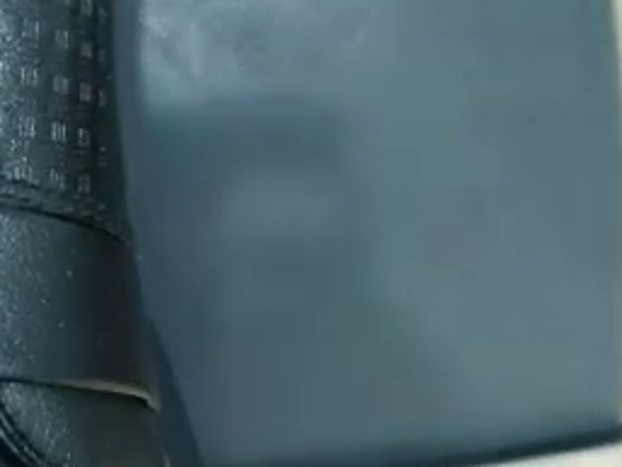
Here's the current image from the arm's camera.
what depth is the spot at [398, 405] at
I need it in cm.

24.9 cm

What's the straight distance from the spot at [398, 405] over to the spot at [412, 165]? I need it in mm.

68 mm

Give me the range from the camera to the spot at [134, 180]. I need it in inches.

9.1 in

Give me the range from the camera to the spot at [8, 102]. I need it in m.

0.098 m

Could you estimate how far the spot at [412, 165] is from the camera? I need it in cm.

24.3 cm

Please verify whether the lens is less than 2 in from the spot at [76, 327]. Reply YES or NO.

NO

